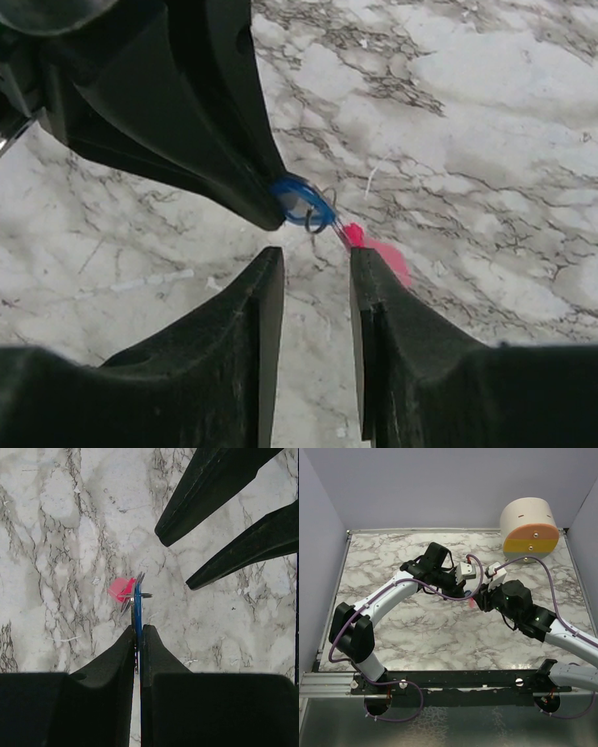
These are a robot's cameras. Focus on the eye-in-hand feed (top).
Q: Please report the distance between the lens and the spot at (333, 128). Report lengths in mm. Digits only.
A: 394
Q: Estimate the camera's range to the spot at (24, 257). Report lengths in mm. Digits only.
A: 409
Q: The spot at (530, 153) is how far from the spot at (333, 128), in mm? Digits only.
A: 147
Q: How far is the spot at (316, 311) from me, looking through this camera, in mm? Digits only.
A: 356
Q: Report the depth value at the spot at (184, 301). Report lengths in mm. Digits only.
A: 375
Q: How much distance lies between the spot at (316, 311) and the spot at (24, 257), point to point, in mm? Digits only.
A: 229
